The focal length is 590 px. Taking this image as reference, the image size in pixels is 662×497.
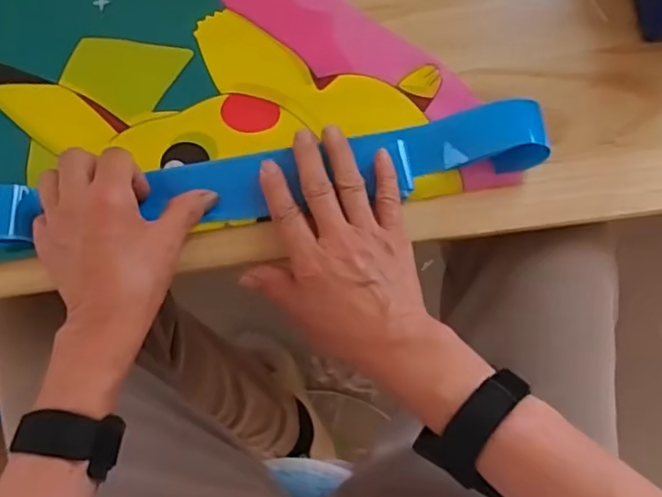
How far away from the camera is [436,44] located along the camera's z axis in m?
0.464

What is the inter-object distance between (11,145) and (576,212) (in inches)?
17.14

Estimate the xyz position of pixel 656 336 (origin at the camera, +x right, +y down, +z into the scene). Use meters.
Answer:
(0.648, 0.175, 1.234)

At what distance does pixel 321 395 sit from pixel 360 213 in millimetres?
565

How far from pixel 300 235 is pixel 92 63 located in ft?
0.718

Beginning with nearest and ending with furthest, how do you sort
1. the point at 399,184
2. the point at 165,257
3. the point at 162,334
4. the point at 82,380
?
the point at 82,380
the point at 165,257
the point at 399,184
the point at 162,334

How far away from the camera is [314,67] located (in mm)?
460

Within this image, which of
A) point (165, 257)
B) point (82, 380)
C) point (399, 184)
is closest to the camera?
point (82, 380)

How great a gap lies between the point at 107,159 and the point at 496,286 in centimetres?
30.8

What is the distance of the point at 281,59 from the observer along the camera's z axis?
459 millimetres

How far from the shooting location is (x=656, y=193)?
18.45 inches

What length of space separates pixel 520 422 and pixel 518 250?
0.598ft

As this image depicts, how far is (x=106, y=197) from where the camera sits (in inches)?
14.42

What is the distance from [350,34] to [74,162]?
0.758 feet

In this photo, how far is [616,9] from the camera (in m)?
0.473

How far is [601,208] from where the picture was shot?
46.6 centimetres

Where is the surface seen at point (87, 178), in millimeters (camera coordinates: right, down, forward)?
(-162, -46, 379)

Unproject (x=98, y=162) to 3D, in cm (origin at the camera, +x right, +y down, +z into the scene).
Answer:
(-15.7, -5.8, 38.8)

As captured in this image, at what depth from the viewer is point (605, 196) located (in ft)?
1.531

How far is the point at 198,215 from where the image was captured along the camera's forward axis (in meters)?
0.420

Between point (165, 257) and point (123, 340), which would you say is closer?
point (123, 340)

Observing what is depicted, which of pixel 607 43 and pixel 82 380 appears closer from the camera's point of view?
pixel 82 380

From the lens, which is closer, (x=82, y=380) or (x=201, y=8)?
(x=82, y=380)
